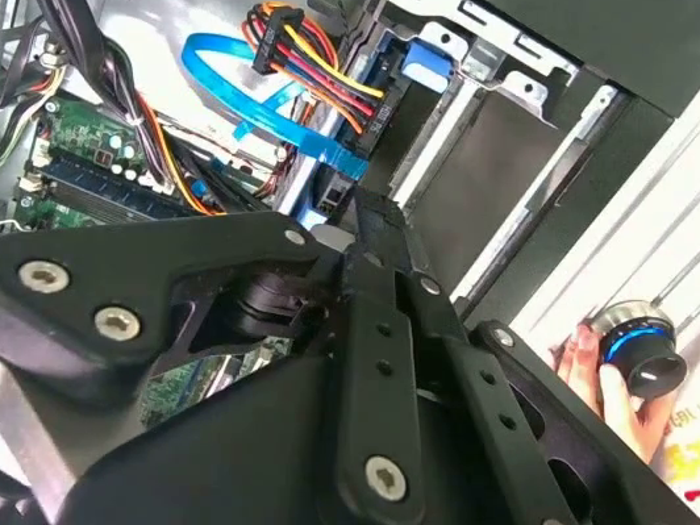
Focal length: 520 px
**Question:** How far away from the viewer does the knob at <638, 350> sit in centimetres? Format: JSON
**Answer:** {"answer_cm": 40.4}

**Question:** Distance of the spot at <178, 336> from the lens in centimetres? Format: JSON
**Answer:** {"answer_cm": 9.4}

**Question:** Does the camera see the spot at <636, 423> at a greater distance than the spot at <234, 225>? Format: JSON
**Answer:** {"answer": true}

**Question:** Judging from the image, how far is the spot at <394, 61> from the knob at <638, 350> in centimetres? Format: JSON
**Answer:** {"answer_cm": 32.9}

